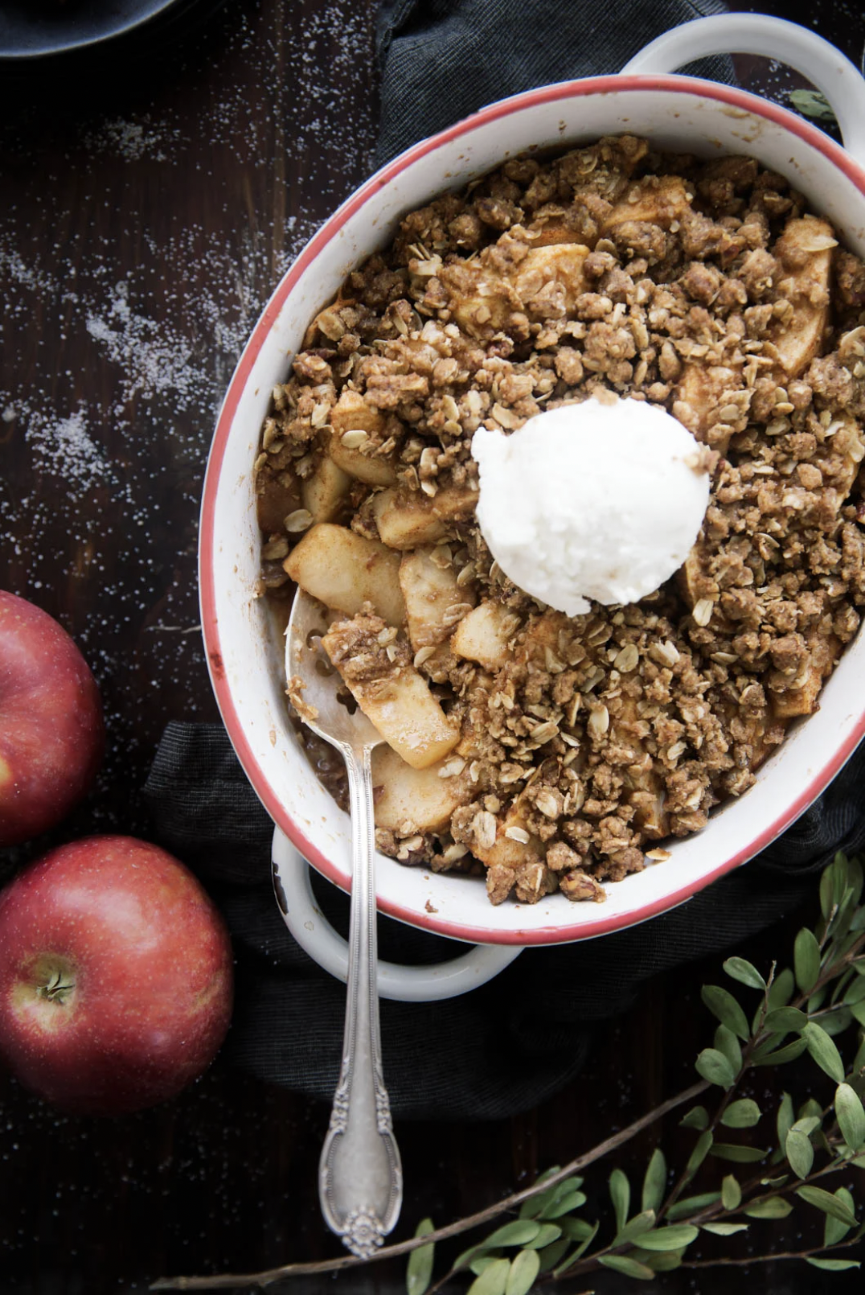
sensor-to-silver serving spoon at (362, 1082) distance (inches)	17.7
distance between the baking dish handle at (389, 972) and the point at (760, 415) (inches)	8.0
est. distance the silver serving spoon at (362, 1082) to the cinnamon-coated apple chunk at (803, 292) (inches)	10.2
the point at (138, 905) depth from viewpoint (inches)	20.3
